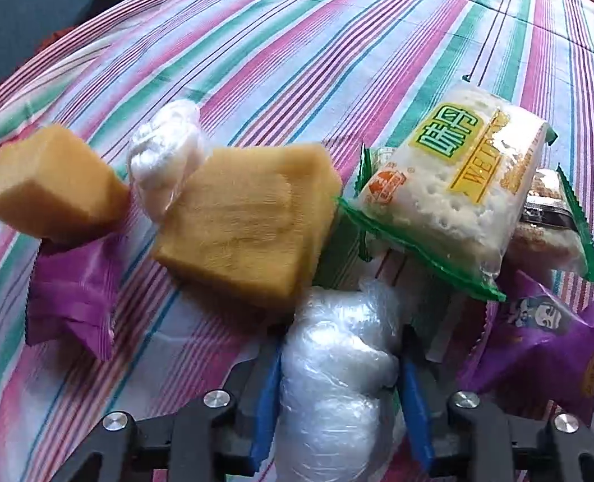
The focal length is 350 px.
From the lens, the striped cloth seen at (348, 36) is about 0.221 m away.
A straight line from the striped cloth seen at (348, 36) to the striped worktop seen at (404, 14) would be 0.071 m long.
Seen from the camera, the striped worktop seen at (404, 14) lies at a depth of 0.240 m.
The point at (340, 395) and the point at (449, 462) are 0.038 m apart.
